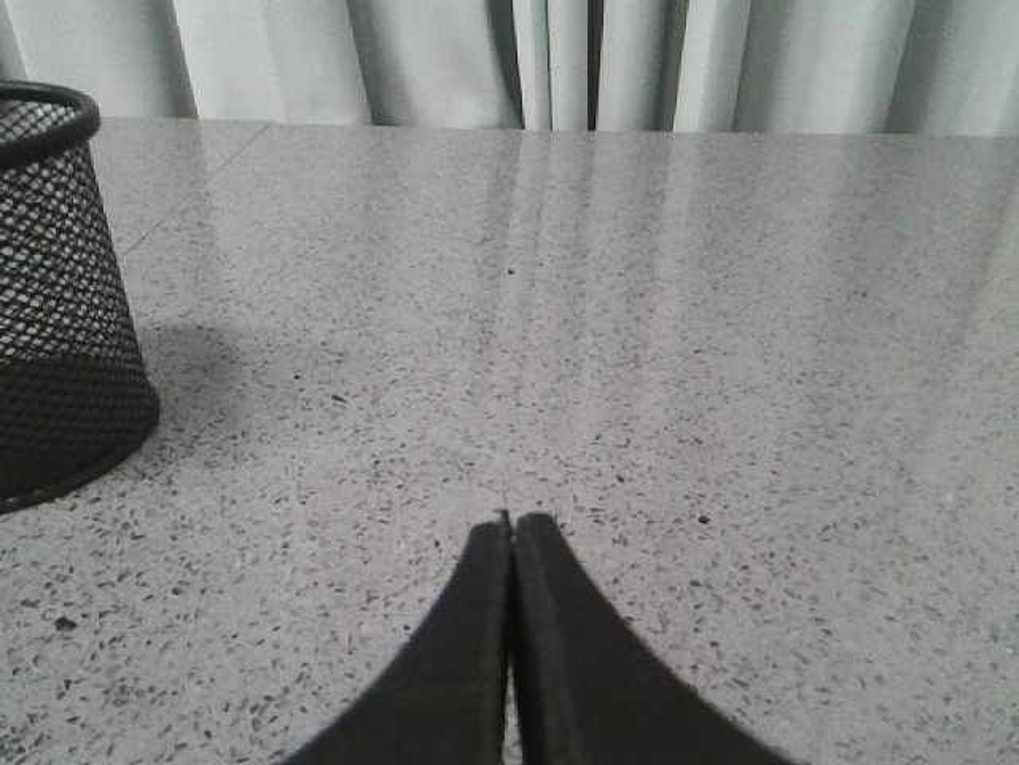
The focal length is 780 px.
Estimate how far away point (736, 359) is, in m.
0.296
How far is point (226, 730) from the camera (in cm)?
16.3
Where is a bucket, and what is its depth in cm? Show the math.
Location: (56, 303)
Edge pixels: (79, 93), (79, 486)
Size in pixels = 486 − 93 = 393 px
Physical size ≈ 11.2 cm
Distance = focal length × physical size ÷ size in pixels = 780 × 11.2 ÷ 393 = 22.2 cm
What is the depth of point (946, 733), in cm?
16.5
